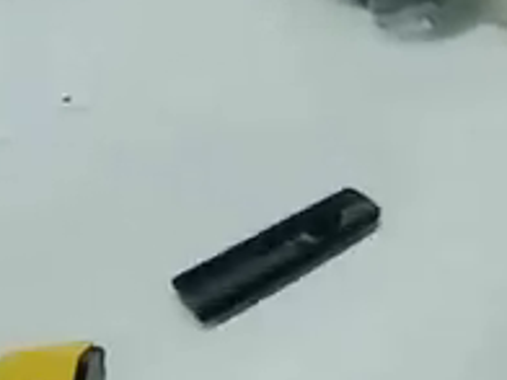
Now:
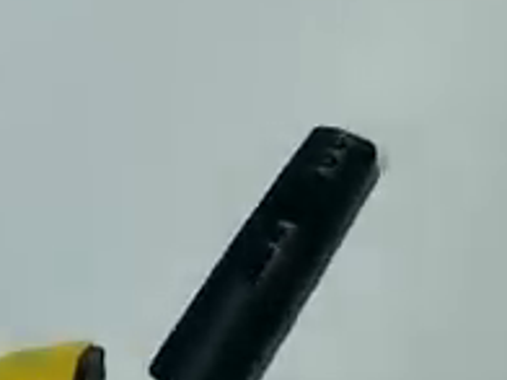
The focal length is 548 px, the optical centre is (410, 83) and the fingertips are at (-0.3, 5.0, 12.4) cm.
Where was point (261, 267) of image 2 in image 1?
[272, 250]
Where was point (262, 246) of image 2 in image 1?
[278, 240]
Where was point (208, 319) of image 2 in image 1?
[224, 267]
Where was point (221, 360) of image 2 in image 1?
[224, 293]
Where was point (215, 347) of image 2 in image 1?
[223, 285]
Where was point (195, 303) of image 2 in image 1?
[219, 257]
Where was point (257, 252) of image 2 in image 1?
[273, 241]
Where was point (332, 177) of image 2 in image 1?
[345, 219]
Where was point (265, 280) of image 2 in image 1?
[273, 260]
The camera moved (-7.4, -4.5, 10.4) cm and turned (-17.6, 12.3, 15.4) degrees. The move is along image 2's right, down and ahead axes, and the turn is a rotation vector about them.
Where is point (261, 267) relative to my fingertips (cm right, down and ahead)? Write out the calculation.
Match in image 1: (272, 250)
Lens distortion: significant, but it mostly cancels in the depth
Without the rotation = (272, 250) rotated by (17.6, -12.3, -15.4) degrees = (179, 130)
Shift in y = 130 - 267 = -137 px
Pixels from centre = 130 - 83 = 47 px
Depth = (focal length * move down - pixels from centre * move ahead) / shift = (548 * (-4.5) - 47 * 10.4) / (-137) = (-2466 - 488.8) / (-137) = -2954.8 / (-137) = 21.6 cm
Right of the camera ≈ -6.3 cm
Down from the camera ≈ 7.8 cm
From the fingertips = (right, down, depth) - fingertips = (-6.3, 7.8, 21.6) - (-0.3, 5.0, 12.4) = (-6.0, 2.8, 9.2) cm
Would the fingertips close on that exact spot? no
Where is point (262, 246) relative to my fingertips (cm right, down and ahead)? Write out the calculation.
Match in image 1: (278, 240)
Lens distortion: significant, but it mostly cancels in the depth
Without the rotation = (278, 240) rotated by (17.6, -12.3, -15.4) degrees = (182, 119)
Shift in y = 119 - 246 = -127 px
Pixels from centre = 119 - 83 = 36 px
Depth = (focal length * move down - pixels from centre * move ahead) / shift = (548 * (-4.5) - 36 * 10.4) / (-127) = (-2466 - 374.4) / (-127) = -2840.4 / (-127) = 22.4 cm
Right of the camera ≈ -6.4 cm
Down from the camera ≈ 7.1 cm
From the fingertips = (right, down, depth) - fingertips = (-6.4, 7.1, 22.4) - (-0.3, 5.0, 12.4) = (-6.1, 2.1, 10.0) cm
Would the fingertips close on that exact spot? no
